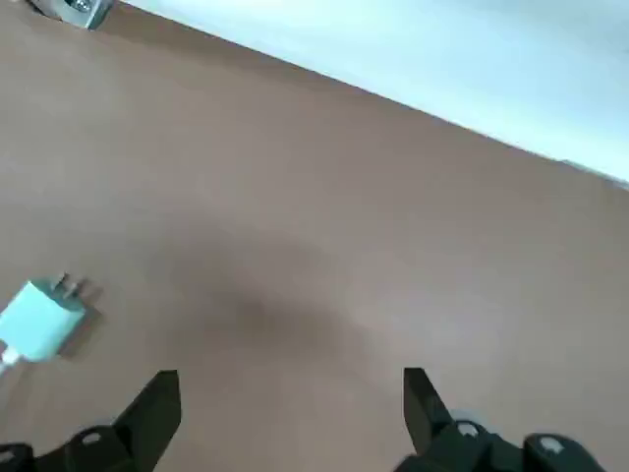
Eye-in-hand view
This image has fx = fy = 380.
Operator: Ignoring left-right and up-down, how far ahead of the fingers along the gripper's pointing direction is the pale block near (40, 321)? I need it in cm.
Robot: The pale block near (40, 321) is 11.7cm ahead.
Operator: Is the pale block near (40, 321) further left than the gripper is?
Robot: Yep
